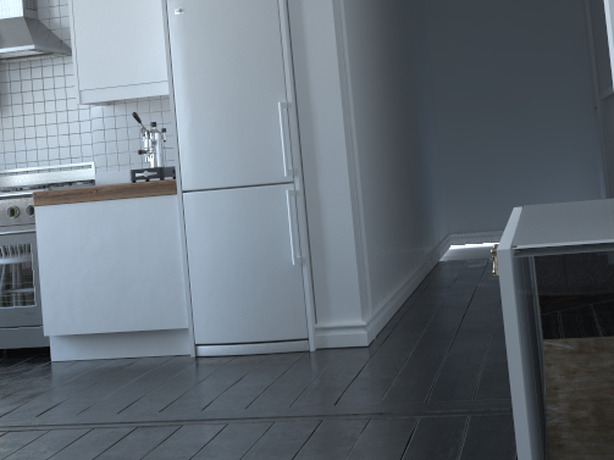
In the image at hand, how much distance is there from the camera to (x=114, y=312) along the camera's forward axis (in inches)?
217

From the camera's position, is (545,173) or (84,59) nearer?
(84,59)

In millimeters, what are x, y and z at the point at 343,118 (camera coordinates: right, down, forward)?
(180, -544, 5250)

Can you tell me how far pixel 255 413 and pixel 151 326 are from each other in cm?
150

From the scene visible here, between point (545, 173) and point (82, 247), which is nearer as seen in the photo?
point (82, 247)

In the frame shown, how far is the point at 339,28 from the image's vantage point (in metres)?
5.35

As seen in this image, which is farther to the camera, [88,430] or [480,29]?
[480,29]

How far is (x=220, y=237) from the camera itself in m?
5.33

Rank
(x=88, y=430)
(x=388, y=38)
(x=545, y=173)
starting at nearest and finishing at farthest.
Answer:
1. (x=88, y=430)
2. (x=388, y=38)
3. (x=545, y=173)

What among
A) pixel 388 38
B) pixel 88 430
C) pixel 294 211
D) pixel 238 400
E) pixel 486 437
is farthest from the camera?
pixel 388 38

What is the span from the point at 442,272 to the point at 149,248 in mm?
3124

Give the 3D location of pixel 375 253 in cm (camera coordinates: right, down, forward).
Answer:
(37, 12, 585)

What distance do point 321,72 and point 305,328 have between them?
1.25m

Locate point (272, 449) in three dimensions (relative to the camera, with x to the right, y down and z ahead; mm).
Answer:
(-112, 703, 3604)

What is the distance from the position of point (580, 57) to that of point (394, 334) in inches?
196

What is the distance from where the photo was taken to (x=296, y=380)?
15.3ft

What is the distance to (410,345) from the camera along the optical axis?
520 centimetres

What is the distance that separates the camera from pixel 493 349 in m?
4.93

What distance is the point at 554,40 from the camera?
9626 mm

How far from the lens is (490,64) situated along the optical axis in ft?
32.0

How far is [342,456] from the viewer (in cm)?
345

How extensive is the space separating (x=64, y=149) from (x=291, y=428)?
3128 mm

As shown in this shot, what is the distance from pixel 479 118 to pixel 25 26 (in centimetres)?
496
